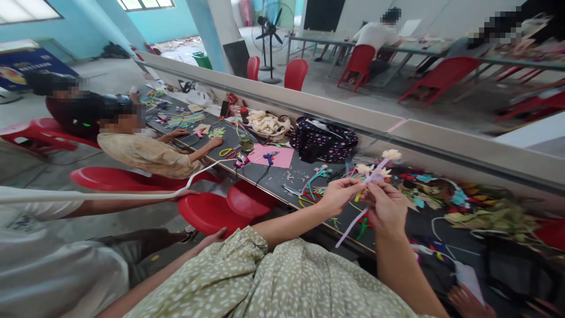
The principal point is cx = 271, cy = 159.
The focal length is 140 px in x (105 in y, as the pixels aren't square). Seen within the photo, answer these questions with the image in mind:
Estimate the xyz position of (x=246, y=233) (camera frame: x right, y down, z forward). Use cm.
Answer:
(-5.4, 21.6, 30.5)

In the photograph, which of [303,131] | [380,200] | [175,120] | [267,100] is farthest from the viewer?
[175,120]

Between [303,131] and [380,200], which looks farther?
[303,131]

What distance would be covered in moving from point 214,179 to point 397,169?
162.7cm

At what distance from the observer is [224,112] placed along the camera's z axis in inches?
47.91

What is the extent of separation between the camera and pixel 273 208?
43.35 inches

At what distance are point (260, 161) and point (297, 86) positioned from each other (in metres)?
1.67

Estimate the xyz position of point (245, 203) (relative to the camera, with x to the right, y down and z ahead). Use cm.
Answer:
(-19.1, 43.8, 103.5)

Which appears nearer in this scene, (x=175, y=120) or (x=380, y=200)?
(x=380, y=200)

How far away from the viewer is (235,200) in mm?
1036

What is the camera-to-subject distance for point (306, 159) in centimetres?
91.6

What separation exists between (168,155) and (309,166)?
0.87 metres

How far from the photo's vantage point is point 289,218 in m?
0.32

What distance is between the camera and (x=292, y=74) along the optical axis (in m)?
1.85

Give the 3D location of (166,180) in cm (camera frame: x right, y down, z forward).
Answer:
(-90.5, 24.9, 120.8)

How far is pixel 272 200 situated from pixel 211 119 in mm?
1067

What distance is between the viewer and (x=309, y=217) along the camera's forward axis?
0.31 metres

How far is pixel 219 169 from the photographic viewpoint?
1621mm

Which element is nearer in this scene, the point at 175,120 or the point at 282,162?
the point at 282,162

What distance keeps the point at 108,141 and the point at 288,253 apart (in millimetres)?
1021

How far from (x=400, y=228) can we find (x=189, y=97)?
168.3 cm

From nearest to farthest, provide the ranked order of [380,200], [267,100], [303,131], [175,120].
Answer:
[380,200], [303,131], [267,100], [175,120]

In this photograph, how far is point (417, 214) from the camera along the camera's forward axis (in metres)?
0.75
